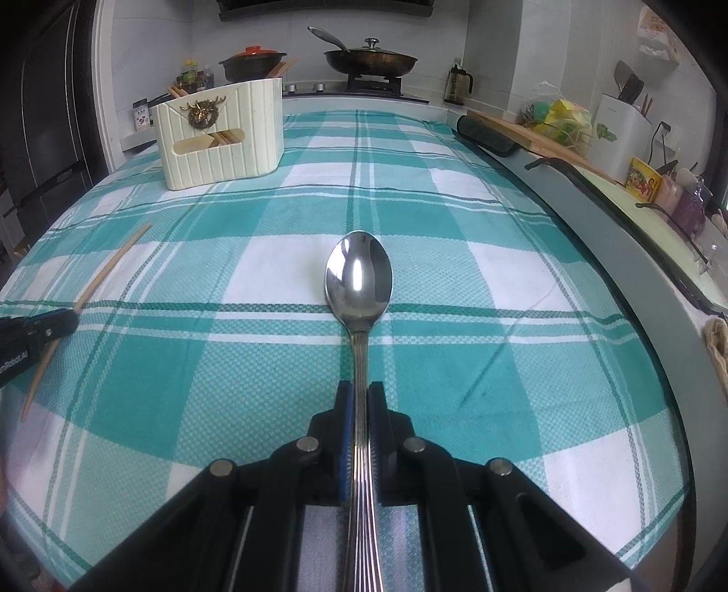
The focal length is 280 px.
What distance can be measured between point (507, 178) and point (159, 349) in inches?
19.13

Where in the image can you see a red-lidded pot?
(253, 64)

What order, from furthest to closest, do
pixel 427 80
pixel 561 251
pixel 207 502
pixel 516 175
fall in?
1. pixel 427 80
2. pixel 516 175
3. pixel 561 251
4. pixel 207 502

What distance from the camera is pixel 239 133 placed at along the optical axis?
0.808 feet

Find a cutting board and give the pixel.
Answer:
(528, 135)

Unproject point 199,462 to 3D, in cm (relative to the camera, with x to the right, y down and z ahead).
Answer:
(-7.0, 6.4, 9.5)

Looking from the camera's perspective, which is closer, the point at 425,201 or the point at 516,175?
the point at 425,201

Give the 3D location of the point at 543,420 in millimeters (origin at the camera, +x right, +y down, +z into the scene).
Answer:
(96, 55, 114)

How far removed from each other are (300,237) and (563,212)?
0.977 ft

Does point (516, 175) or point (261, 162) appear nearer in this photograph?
point (261, 162)

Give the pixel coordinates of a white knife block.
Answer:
[624, 132]

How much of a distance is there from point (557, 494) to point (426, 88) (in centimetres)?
139.3

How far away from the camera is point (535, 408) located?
0.120 m

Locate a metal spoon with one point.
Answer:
[360,278]

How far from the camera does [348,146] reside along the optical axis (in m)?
0.383

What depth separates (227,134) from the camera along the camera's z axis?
24.3 centimetres

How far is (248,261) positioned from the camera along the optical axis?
18.5cm

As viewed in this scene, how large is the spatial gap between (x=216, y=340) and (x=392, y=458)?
0.114m

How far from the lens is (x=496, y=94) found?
0.635m

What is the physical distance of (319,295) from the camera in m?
0.167

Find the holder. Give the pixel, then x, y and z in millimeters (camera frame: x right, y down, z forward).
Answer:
(219, 137), at (-160, -203, 243)

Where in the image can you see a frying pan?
[371,62]

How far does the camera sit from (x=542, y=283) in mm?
188
